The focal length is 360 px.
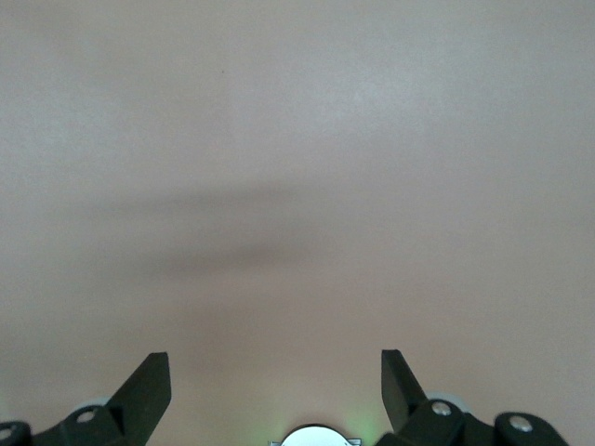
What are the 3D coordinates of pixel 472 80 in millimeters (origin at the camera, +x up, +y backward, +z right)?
(228, -564, 273)

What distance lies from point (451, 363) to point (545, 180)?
0.38 metres

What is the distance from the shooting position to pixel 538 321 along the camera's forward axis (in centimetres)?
66.3

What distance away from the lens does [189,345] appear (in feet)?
2.29

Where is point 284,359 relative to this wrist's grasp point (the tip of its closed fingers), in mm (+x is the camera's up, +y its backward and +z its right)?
(-203, -536, -18)

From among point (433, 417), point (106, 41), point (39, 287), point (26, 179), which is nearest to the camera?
point (433, 417)

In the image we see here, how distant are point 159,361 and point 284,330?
561 mm

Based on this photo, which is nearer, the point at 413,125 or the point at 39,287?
the point at 413,125

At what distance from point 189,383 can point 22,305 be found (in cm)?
35.1

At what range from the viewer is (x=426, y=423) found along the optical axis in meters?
0.10

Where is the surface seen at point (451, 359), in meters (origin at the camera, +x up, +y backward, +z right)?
(-0.260, -0.689, 0.292)

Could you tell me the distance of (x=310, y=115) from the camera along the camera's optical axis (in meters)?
0.58

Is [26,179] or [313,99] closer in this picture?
[313,99]

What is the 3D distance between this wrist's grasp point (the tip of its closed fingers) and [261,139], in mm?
480

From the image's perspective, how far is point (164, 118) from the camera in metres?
0.59

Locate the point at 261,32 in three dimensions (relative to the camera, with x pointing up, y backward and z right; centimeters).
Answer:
(29.8, -55.2, -5.9)

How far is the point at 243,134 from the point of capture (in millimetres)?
595

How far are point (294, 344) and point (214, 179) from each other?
0.34 metres

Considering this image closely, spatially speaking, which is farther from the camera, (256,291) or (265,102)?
(256,291)

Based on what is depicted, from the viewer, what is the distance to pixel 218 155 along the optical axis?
60.5 centimetres

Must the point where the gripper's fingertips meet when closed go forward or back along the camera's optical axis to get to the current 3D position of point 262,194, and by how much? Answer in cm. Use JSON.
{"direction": "forward", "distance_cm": 45.8}

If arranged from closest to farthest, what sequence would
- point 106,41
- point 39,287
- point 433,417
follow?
point 433,417, point 106,41, point 39,287

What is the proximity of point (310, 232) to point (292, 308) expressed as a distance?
152mm

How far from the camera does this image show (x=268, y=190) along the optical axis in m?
0.62

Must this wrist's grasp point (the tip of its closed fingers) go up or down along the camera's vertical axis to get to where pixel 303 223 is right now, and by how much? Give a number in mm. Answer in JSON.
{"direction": "up", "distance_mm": 61}

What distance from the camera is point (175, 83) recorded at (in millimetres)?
575

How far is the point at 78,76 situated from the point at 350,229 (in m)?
0.51
